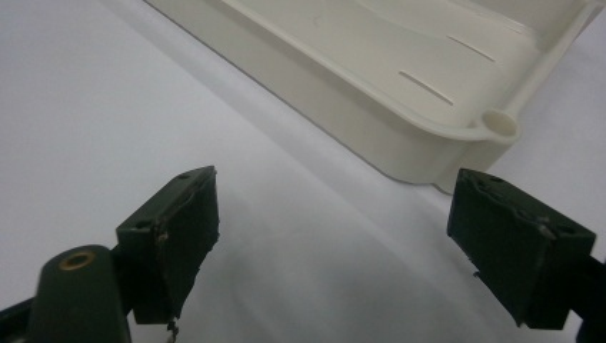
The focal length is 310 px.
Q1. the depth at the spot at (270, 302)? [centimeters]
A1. 10.5 centimeters

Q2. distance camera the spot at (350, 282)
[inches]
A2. 4.4 inches

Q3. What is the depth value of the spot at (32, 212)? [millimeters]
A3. 113 millimeters

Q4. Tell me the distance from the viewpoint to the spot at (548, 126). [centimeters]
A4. 17.2 centimeters

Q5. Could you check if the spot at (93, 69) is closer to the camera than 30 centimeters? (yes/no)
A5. yes

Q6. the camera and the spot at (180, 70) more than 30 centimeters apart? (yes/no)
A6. no

